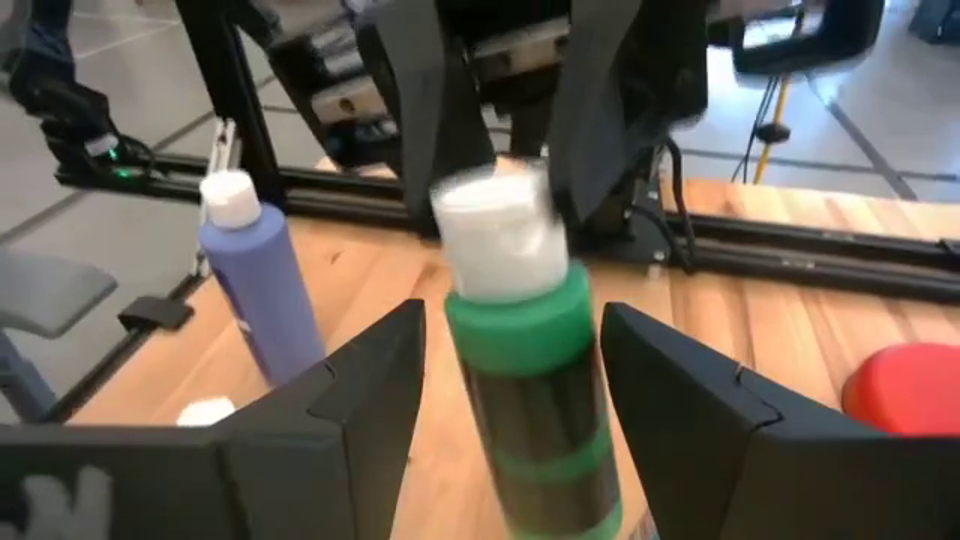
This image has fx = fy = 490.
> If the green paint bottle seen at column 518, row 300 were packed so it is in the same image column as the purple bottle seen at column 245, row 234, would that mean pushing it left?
yes
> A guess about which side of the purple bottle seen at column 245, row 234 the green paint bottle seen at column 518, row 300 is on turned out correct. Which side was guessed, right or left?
right
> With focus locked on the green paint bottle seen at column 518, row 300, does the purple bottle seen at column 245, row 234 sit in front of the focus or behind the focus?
behind the focus
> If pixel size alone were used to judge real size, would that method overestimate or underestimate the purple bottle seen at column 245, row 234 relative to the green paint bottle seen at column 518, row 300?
underestimate
